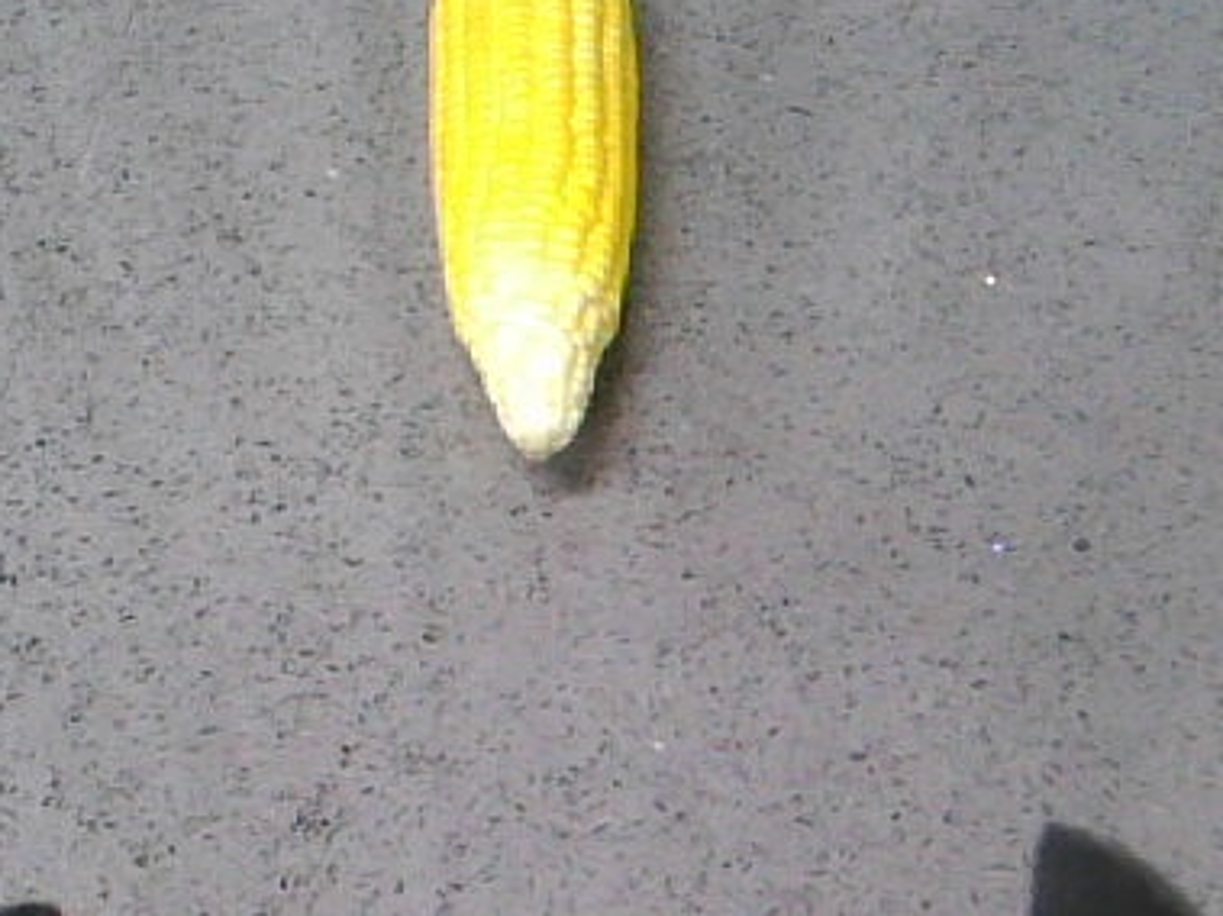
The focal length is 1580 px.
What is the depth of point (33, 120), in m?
0.418
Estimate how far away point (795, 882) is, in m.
0.289
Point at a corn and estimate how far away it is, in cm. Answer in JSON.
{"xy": [534, 43], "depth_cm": 36.4}
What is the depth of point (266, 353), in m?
0.369
